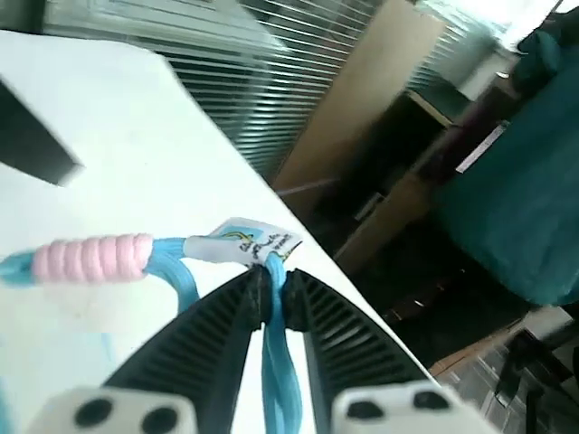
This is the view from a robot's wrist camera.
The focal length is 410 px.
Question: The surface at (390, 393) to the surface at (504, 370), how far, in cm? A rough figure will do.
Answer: 223

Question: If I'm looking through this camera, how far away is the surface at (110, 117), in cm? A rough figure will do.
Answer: 52

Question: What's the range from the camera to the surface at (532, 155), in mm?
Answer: 848

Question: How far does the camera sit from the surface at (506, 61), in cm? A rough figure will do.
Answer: 229

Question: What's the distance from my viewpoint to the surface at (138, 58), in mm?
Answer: 669

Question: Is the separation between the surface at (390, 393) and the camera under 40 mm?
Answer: no

